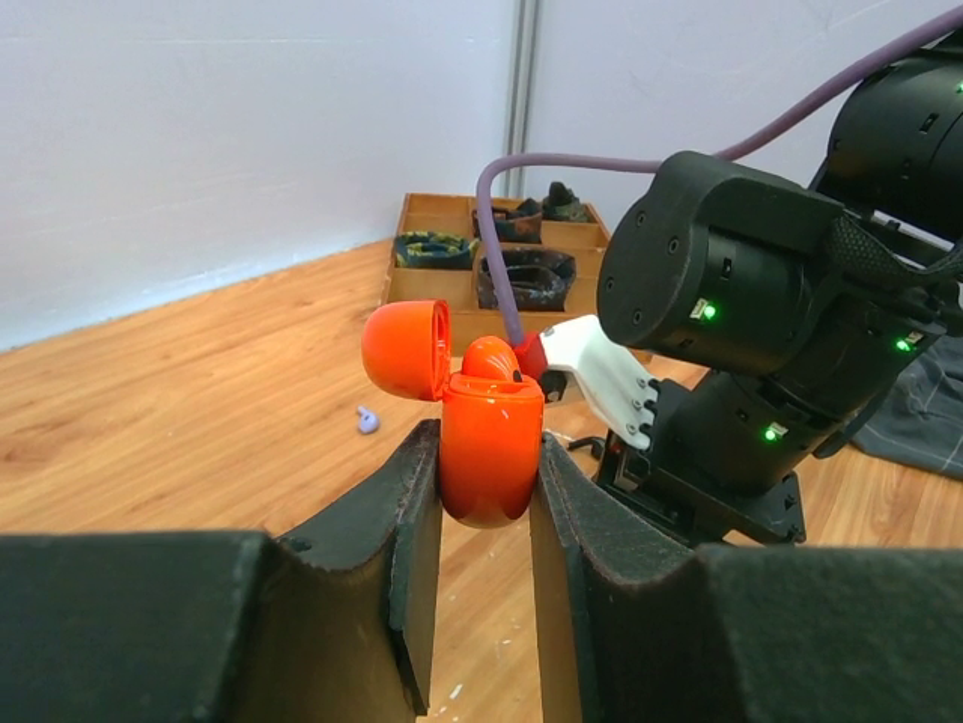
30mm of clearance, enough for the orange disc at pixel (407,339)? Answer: yes
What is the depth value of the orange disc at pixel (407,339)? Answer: 113mm
